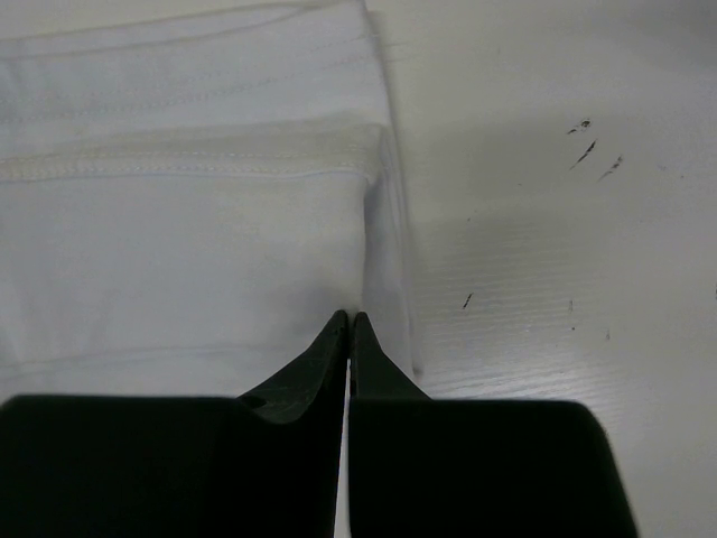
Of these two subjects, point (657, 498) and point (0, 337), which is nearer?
point (0, 337)

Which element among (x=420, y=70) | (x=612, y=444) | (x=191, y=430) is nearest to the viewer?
(x=191, y=430)

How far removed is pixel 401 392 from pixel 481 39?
154 millimetres

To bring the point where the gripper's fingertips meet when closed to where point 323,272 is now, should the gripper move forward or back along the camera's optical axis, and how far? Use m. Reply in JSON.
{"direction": "forward", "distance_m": 0.036}

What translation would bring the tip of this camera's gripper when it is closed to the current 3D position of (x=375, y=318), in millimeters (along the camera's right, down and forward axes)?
(9, 4, 41)

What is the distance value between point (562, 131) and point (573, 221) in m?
0.038

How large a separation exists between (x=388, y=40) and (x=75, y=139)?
129mm

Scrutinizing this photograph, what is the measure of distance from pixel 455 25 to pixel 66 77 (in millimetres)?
151

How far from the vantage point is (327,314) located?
0.624 ft

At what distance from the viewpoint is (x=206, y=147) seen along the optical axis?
17.5cm

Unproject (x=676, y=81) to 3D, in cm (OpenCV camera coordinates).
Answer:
(13.1, -7.9, 18.5)

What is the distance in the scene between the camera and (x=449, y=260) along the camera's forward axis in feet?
0.608

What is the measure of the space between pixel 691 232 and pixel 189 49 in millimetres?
224

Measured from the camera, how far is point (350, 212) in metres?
0.182

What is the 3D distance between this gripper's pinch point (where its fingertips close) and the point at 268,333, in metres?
0.057

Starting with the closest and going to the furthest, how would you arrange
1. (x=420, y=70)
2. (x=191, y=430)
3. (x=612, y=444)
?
(x=191, y=430)
(x=420, y=70)
(x=612, y=444)

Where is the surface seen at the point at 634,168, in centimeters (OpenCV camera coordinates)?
(11.5, -4.2, 18.8)

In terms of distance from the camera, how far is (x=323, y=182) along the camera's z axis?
0.586 feet

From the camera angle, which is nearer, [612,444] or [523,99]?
[523,99]

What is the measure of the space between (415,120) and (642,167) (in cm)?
10.1

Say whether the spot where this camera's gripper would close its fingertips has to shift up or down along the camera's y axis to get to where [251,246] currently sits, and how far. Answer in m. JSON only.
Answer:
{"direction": "up", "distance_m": 0.027}

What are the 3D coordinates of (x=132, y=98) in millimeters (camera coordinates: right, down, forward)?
(-90, -64, 166)

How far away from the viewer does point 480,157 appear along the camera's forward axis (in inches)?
7.15

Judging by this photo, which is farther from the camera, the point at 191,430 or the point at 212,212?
the point at 212,212

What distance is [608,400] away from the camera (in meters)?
0.199

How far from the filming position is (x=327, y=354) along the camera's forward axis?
103 millimetres

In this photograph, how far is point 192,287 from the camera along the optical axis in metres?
0.185
